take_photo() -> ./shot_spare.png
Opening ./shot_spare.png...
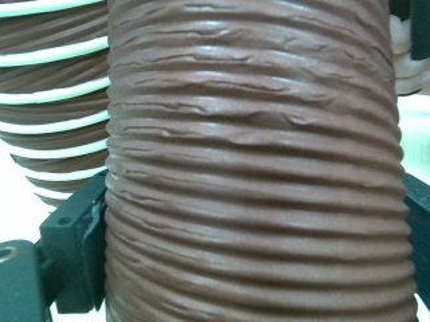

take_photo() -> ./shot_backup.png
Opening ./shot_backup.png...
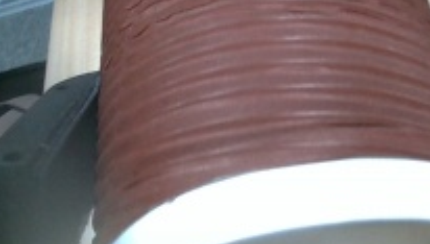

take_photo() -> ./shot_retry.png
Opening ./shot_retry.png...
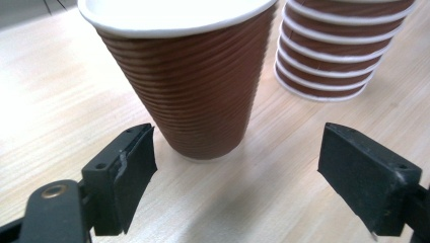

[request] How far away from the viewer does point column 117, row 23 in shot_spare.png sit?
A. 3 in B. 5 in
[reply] A
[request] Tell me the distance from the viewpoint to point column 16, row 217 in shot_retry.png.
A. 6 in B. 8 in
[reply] A
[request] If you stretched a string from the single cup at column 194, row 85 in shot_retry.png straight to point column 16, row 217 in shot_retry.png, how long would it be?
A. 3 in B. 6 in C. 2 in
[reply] B
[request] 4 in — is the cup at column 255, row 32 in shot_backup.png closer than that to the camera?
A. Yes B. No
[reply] A
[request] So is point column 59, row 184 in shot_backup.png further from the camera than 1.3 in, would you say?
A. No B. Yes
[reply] B
